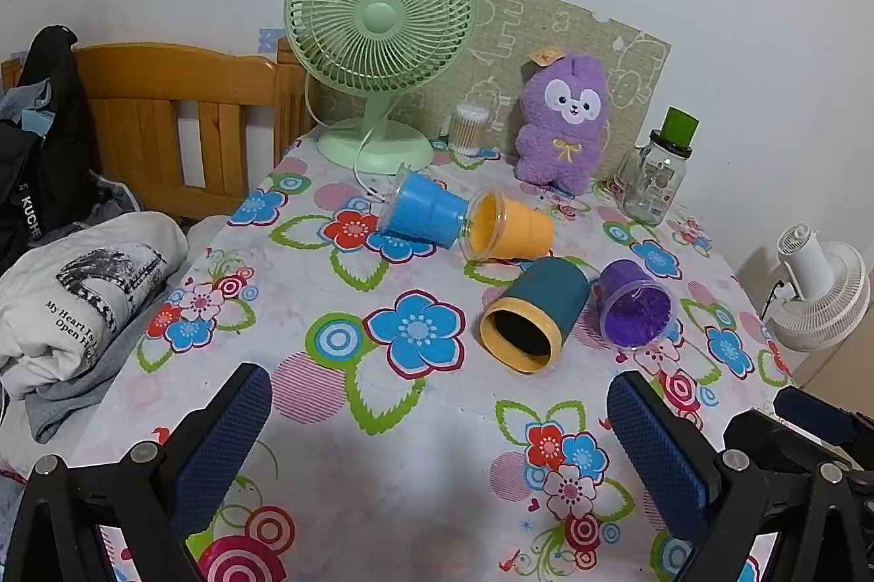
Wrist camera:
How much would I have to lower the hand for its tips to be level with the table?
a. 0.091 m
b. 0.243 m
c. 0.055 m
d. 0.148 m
d

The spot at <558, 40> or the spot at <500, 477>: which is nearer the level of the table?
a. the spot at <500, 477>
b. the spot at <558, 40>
a

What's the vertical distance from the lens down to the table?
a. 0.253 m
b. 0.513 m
a

